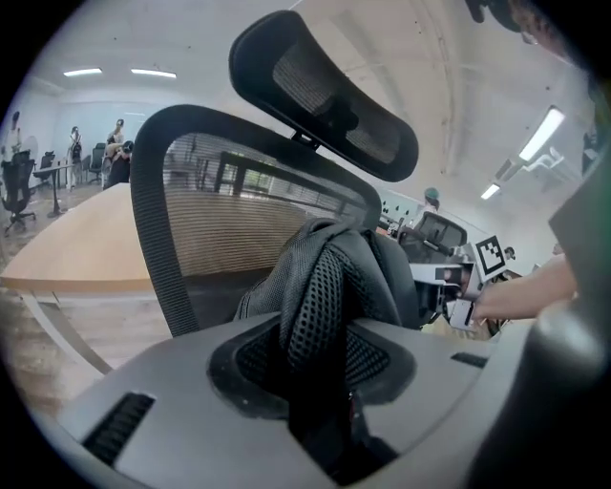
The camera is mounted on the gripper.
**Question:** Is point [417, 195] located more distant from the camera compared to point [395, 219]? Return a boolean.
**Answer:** False

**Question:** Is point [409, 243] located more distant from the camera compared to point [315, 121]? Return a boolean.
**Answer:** True

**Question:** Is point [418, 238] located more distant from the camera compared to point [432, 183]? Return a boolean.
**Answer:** False

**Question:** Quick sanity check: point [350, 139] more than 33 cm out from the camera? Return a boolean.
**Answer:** False

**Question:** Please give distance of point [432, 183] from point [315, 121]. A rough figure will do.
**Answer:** About 640 cm.

